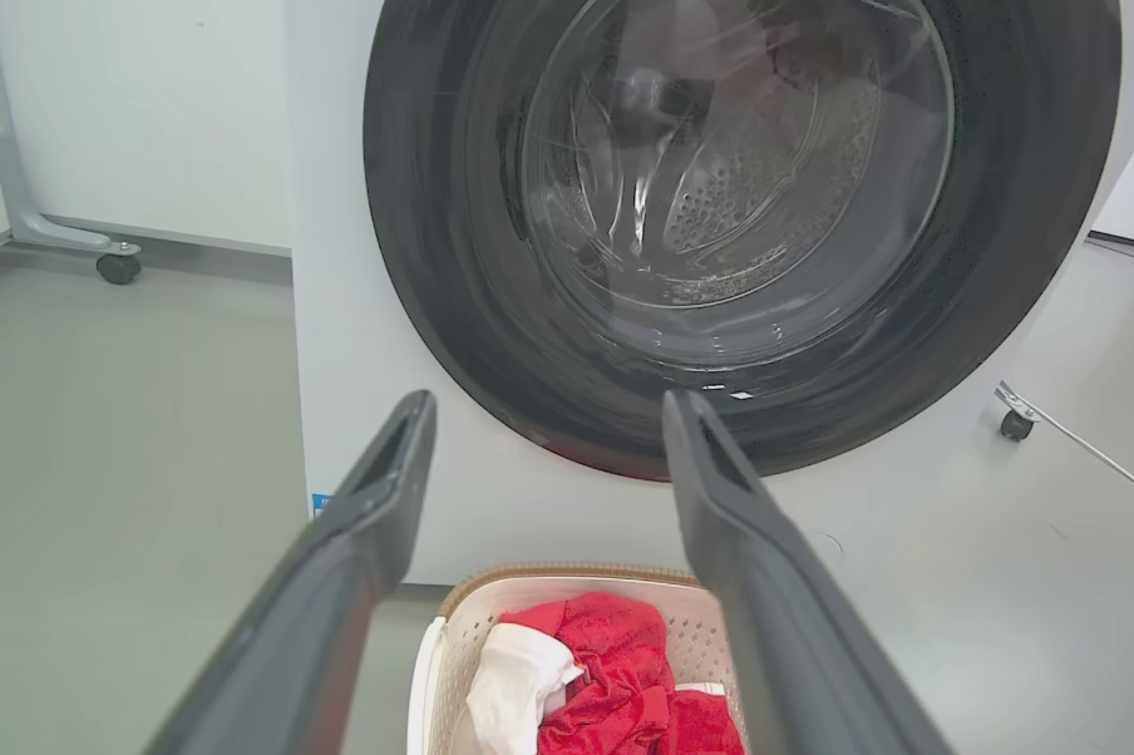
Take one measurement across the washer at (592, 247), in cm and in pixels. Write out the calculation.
Real span ≈ 57.6 cm
Edges: (296, 247), (1073, 247)
Span in pixels = 1073 - 296 = 777 px
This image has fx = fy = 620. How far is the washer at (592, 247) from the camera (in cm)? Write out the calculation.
Distance = focal length * real span / span in pixels = 620 * 57.6 / 777 = 46.0 cm
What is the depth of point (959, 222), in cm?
45.5
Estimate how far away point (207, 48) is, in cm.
102.3
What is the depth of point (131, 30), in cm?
100.7
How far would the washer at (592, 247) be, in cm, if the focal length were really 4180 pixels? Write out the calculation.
Distance = focal length * real span / span in pixels = 4180 * 57.6 / 777 = 309.9 cm
